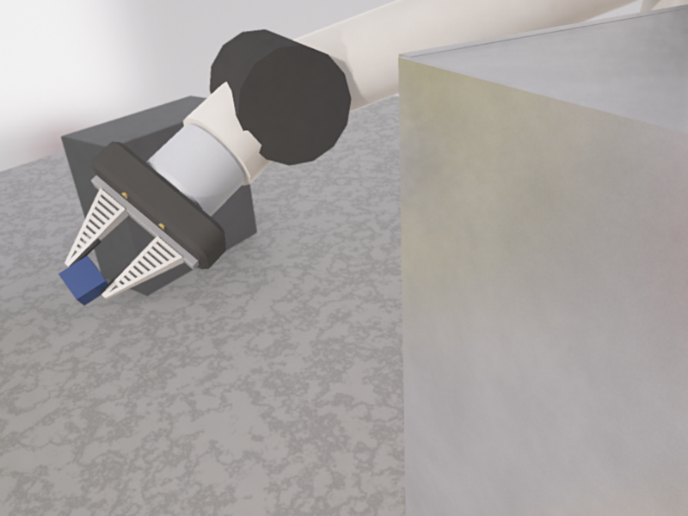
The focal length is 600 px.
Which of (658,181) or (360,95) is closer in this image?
(658,181)

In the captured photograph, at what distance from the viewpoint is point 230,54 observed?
471 mm

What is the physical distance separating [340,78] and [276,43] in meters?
0.053

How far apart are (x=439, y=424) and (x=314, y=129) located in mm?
234

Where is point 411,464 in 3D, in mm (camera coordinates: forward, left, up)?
(410, -46, -140)

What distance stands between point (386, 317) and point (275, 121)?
202.2 cm

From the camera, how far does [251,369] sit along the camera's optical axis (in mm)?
2191

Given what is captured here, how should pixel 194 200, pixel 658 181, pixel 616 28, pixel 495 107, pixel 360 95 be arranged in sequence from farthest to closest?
pixel 360 95
pixel 194 200
pixel 616 28
pixel 495 107
pixel 658 181

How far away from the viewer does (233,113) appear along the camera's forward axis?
0.435 meters

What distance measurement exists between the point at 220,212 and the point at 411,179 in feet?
8.823

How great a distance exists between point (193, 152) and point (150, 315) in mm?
2255

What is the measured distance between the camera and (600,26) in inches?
12.90

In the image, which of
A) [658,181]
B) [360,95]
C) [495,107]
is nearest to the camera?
[658,181]

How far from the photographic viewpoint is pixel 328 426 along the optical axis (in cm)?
191.7

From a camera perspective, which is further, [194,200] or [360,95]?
[360,95]

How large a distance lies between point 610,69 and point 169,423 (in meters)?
1.959

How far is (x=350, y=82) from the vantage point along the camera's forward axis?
18.05 inches

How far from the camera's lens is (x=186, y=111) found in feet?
9.008

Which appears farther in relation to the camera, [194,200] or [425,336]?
[194,200]

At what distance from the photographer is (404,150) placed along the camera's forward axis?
12.03 inches

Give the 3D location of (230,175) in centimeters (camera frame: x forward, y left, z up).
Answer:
(44.0, 8.3, 6.1)

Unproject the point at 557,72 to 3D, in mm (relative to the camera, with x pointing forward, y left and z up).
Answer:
(241, -85, 74)

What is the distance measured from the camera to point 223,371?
2.192m
